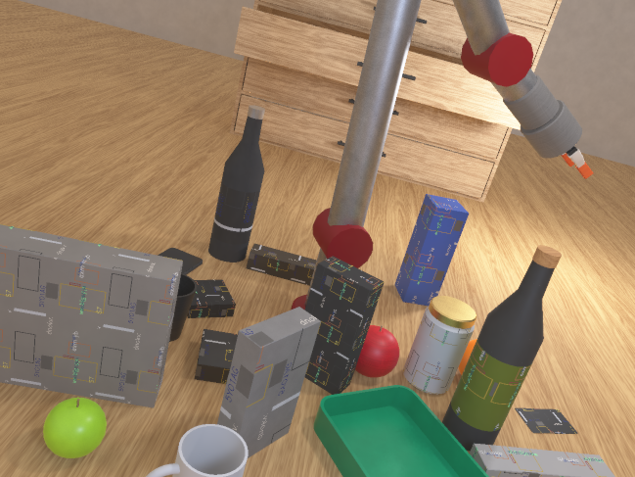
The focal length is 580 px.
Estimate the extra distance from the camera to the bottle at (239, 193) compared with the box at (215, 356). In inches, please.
10.2 in
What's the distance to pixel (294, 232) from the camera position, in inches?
53.0 in
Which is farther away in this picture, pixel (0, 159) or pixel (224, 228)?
Pixel (0, 159)
